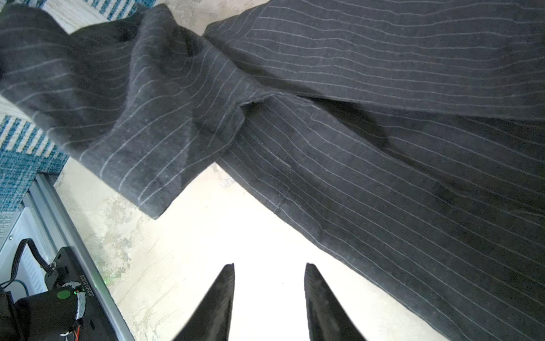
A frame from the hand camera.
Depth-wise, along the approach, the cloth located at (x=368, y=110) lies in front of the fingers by 13.8 cm.
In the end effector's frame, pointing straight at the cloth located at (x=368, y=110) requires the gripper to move up.
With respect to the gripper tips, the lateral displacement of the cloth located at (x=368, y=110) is 10.4 cm right.
